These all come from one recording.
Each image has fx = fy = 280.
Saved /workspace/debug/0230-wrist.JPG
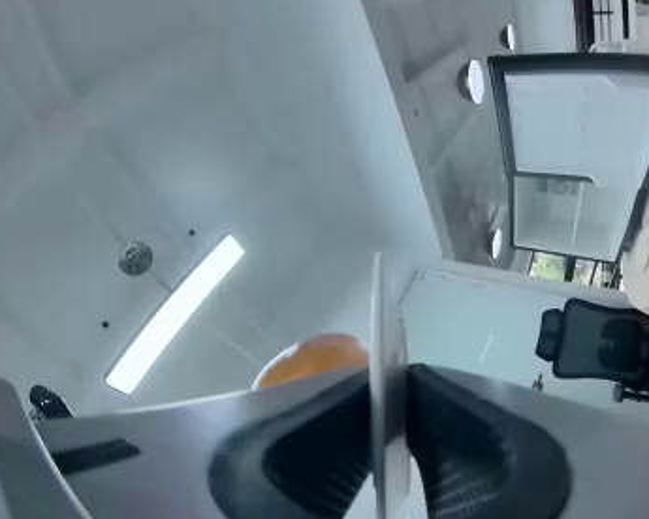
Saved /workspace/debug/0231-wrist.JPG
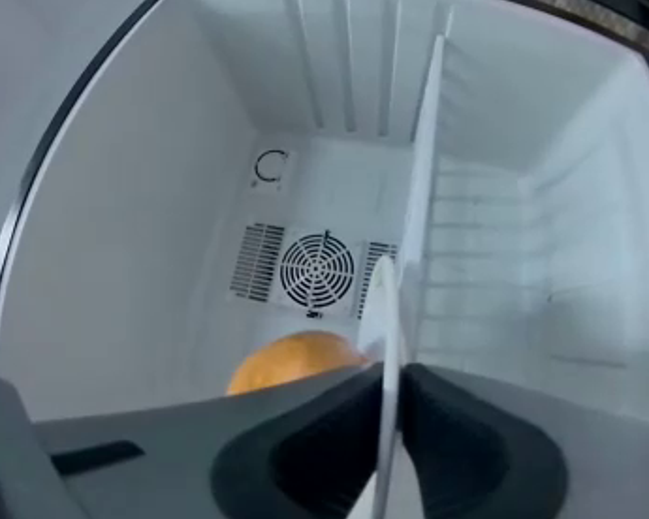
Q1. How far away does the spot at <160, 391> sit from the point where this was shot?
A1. 0.26 m.

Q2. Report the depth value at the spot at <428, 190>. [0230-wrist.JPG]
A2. 2.16 m.

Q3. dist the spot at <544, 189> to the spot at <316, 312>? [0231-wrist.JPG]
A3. 0.30 m.

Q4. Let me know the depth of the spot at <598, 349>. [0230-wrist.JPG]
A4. 1.15 m.

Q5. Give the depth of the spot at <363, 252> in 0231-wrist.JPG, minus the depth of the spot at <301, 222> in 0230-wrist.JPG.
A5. -2.97 m.

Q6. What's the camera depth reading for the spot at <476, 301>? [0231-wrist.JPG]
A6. 0.29 m.

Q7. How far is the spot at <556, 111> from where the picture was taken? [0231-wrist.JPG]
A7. 0.19 m.

